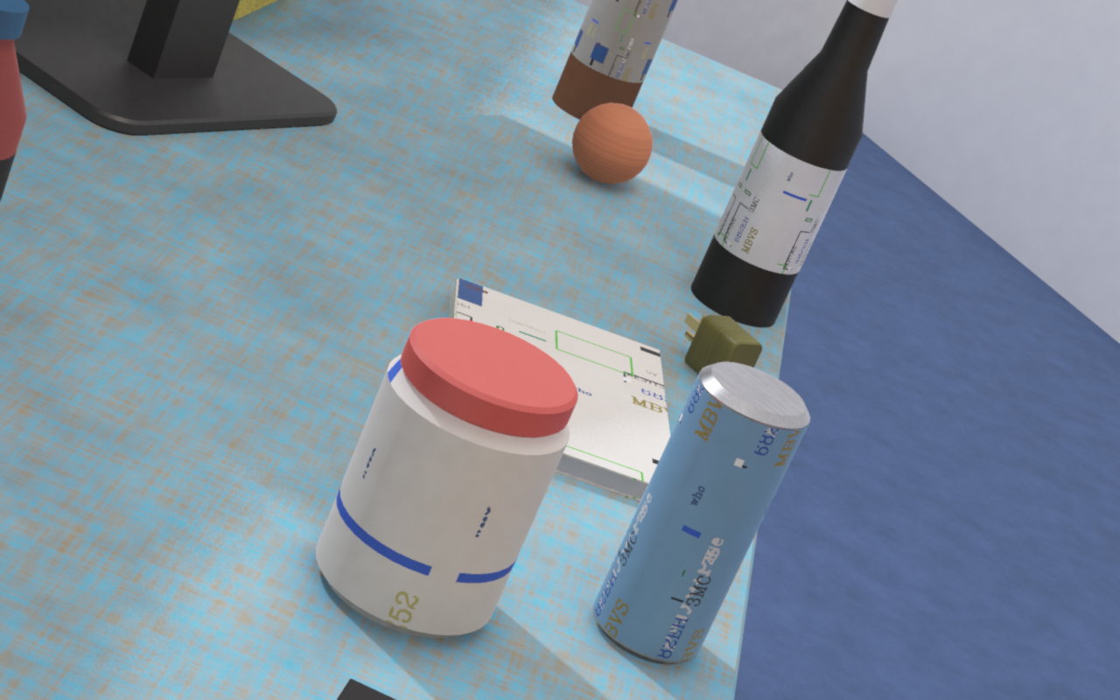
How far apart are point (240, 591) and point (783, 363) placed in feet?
9.818

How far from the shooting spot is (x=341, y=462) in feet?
3.656

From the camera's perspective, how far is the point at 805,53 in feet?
17.961

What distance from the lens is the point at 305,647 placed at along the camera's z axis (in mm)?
955

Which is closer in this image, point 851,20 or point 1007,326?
point 851,20

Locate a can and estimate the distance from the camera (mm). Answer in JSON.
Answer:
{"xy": [700, 512], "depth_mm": 1022}

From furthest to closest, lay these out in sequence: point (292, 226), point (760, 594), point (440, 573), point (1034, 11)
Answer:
point (1034, 11), point (760, 594), point (292, 226), point (440, 573)

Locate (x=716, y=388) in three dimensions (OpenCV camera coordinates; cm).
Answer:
(6.8, 1.7, 101.2)

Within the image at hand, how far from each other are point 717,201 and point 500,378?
0.766 meters

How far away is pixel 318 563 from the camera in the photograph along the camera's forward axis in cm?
100.6

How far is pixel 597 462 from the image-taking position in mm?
1196

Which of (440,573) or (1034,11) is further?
(1034,11)

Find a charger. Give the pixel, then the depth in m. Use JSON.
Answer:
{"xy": [719, 342], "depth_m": 1.374}

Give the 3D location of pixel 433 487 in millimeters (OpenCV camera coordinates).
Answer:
(-52, 57, 962)

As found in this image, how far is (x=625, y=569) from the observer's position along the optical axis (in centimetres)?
104.8

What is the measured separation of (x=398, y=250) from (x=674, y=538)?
1.346 feet

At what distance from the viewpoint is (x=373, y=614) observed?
98.7 centimetres

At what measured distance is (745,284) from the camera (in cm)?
148.9

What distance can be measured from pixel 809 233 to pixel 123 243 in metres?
0.461
